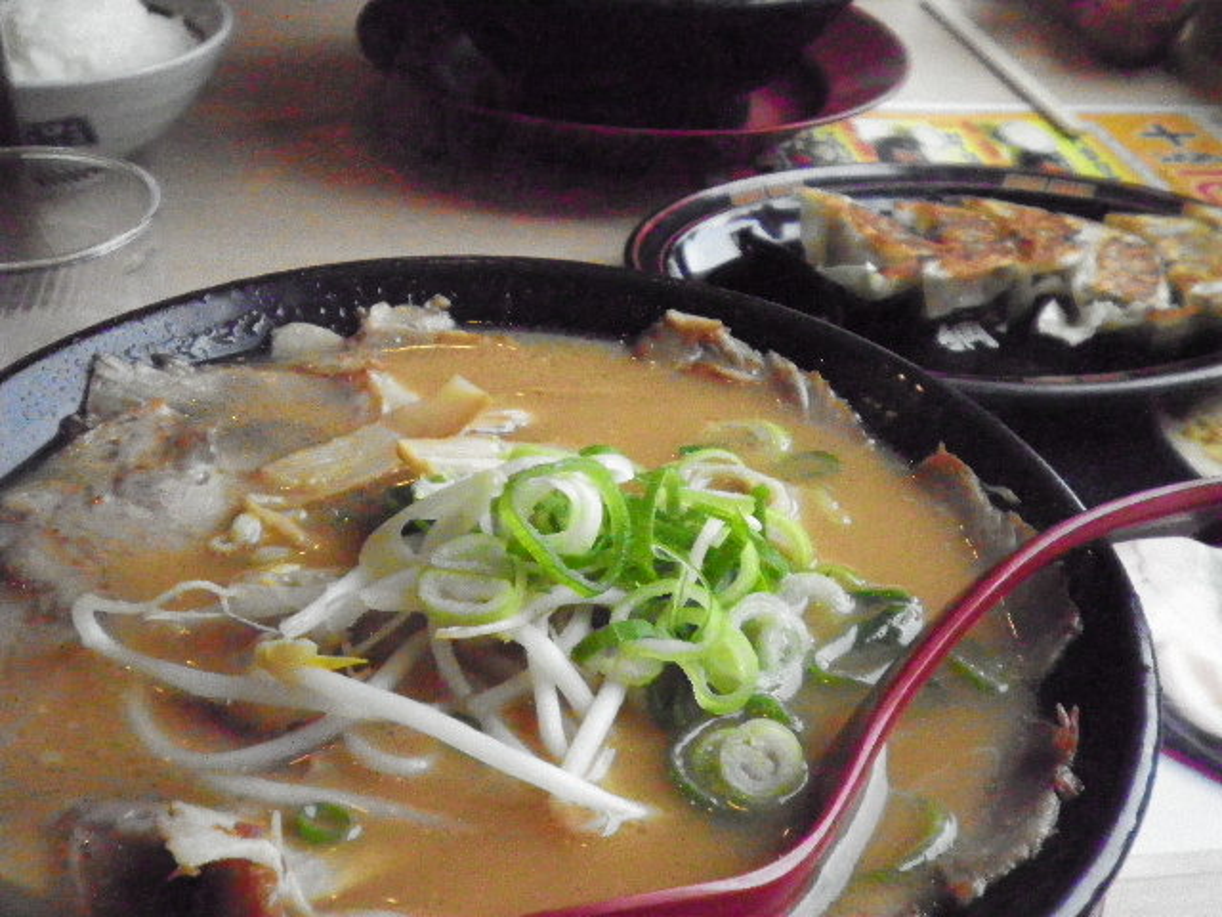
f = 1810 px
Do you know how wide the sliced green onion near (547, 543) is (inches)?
about 1 inch

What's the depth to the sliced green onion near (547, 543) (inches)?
about 12 inches

